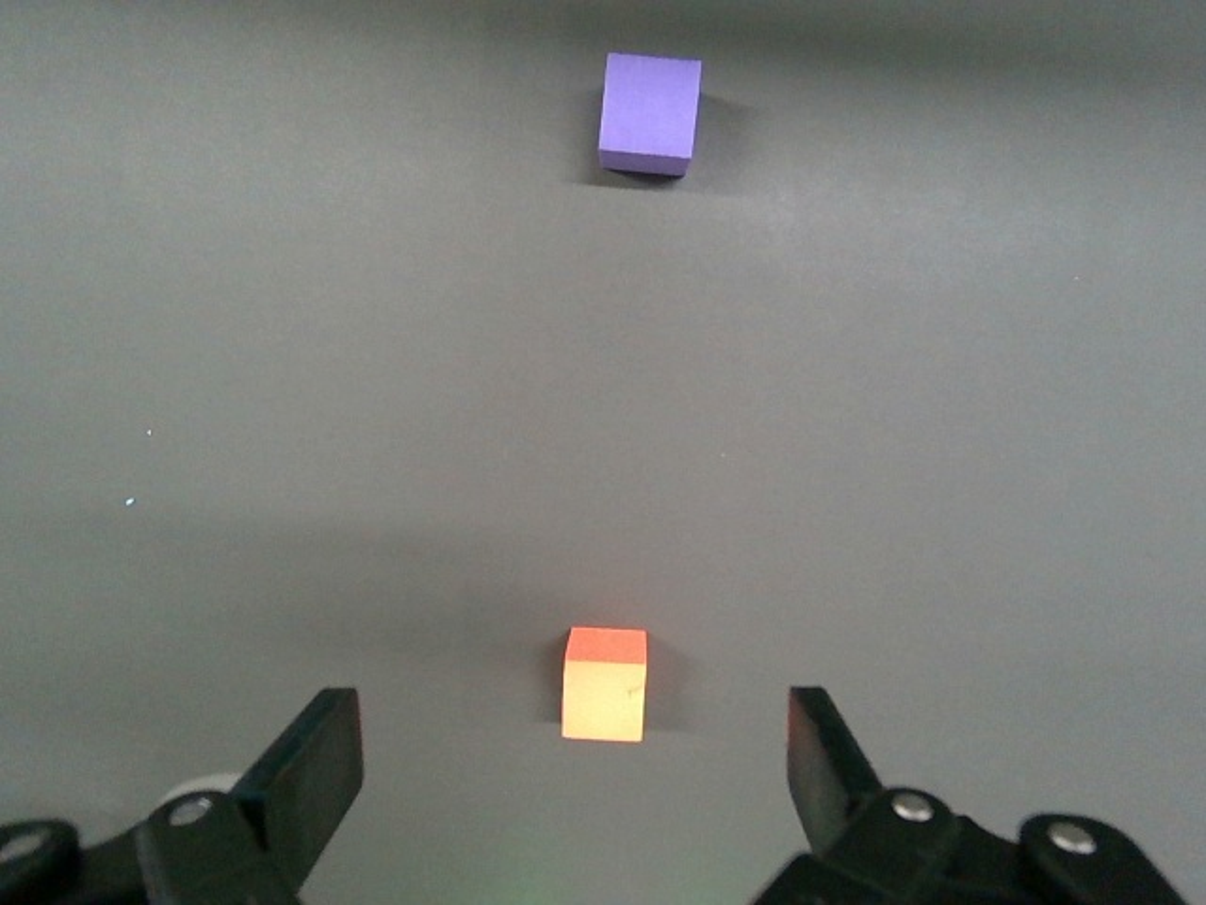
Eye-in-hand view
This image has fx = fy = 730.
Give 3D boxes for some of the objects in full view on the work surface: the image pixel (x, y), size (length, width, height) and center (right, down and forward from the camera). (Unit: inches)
orange and yellow cube: [603, 672], [2.7, 2.3, 2.4], [0.1, 6.9, 22.2] in

